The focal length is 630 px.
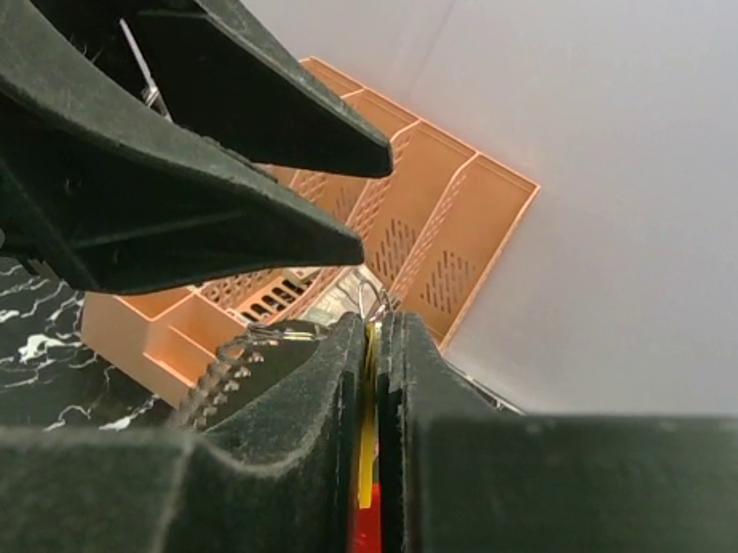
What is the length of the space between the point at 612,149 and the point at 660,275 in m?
0.155

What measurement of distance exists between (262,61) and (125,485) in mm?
167

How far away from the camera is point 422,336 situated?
0.413 ft

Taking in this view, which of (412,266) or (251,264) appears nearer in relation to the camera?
(251,264)

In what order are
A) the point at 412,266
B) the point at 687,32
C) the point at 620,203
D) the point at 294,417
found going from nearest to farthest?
the point at 294,417, the point at 687,32, the point at 620,203, the point at 412,266

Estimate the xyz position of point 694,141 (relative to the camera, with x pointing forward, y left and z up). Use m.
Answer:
(0.626, -0.339, 0.141)

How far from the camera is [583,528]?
0.031 meters

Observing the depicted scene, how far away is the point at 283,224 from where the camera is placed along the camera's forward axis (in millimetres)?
176

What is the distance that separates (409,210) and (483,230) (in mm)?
98

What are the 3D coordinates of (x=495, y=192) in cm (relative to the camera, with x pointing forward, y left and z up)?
(72.6, -14.9, 9.8)

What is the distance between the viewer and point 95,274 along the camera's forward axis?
18.5cm

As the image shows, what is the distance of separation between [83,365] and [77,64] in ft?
1.881

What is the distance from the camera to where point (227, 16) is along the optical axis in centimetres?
17.9

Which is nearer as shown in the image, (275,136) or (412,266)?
(275,136)

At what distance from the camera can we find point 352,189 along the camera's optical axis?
814 mm

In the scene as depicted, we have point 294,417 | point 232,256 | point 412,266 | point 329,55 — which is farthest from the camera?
point 329,55

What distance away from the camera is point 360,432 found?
12.1cm

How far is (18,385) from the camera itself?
612mm

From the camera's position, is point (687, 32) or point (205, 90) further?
point (687, 32)

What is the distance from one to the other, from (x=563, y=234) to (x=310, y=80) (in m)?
0.597

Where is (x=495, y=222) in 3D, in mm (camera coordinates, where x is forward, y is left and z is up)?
(743, -152, 64)

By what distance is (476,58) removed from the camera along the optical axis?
709 mm

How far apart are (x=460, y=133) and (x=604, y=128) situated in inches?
6.69
